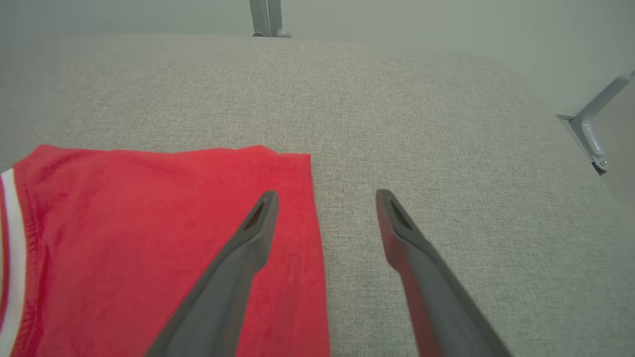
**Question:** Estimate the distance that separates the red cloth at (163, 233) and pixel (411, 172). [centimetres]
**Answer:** 20.5

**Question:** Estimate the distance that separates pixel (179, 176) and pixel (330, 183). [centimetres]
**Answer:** 12.4

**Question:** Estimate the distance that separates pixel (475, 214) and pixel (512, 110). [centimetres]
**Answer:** 17.5

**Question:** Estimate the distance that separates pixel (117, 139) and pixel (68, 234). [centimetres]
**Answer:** 9.7

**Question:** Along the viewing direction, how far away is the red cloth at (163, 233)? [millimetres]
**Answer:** 172

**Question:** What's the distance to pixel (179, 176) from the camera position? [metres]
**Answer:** 0.198

